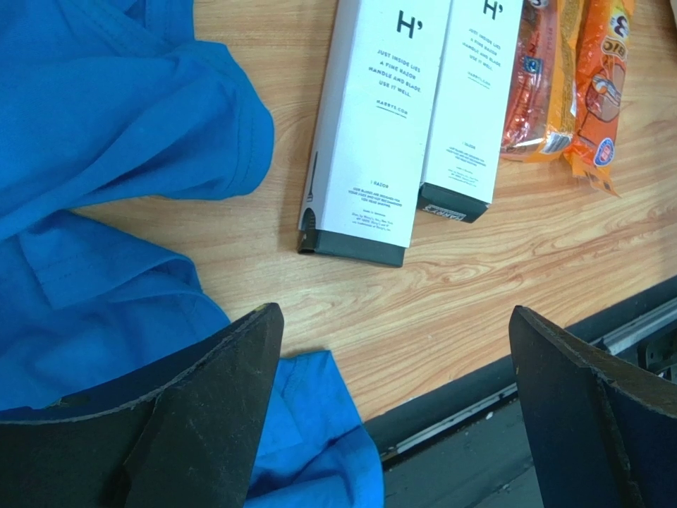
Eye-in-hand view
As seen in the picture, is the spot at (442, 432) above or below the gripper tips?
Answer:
below
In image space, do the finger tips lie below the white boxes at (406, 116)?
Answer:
yes
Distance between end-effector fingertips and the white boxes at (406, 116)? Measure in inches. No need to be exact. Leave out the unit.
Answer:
6
